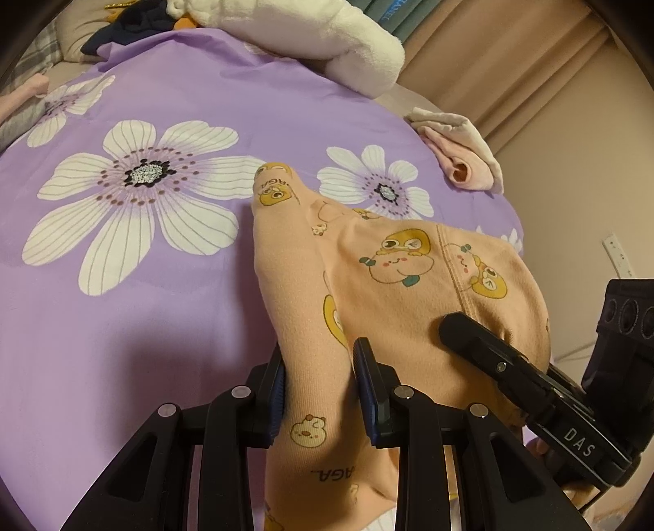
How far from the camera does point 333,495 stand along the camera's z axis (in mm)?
68

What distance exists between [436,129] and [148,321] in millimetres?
674

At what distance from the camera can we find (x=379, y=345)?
0.413ft

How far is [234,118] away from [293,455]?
382 mm

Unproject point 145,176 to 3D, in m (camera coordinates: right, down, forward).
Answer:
(-0.174, -0.089, 0.188)

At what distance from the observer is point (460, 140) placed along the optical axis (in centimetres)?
49.0

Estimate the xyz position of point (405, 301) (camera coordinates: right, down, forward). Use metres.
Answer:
(0.042, 0.019, 0.132)

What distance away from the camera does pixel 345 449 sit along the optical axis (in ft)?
0.262

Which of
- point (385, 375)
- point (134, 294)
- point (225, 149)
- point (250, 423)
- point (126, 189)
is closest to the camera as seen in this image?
point (250, 423)

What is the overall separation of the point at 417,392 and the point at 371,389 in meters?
0.016

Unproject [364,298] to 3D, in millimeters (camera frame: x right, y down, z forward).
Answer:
(21, 18, 138)

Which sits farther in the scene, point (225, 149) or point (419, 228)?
point (225, 149)

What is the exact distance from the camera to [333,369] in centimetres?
9.2

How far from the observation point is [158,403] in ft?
0.358

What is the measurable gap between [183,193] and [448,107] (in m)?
1.411

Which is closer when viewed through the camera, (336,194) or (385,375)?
(385,375)

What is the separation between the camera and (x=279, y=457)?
0.245 ft

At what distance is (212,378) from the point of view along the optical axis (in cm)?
13.7

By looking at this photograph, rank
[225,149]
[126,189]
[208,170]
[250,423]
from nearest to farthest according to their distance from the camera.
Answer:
[250,423], [126,189], [208,170], [225,149]

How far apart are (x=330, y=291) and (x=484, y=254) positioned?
4.06 inches

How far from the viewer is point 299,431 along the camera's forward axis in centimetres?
7.8

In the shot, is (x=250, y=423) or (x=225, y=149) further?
(x=225, y=149)

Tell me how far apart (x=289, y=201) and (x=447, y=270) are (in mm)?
99
